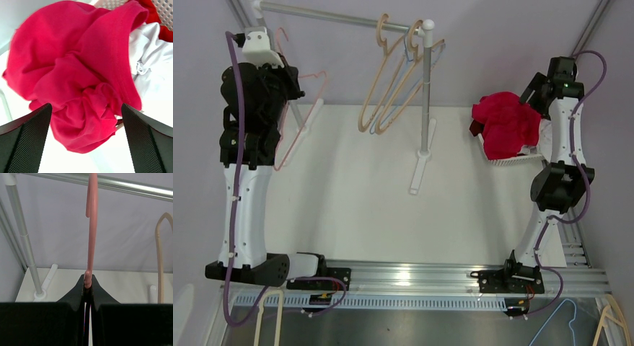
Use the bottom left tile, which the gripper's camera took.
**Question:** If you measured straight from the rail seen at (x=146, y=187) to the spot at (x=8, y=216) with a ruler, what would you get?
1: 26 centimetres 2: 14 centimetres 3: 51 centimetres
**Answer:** 3

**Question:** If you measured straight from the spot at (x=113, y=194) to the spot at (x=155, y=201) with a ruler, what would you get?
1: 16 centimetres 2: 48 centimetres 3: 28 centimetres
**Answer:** 1

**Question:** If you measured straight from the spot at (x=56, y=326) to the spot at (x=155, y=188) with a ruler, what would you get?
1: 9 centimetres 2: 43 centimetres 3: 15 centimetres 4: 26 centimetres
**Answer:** 4

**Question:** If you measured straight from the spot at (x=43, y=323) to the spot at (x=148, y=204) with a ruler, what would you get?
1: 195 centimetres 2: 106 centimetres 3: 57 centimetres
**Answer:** 3

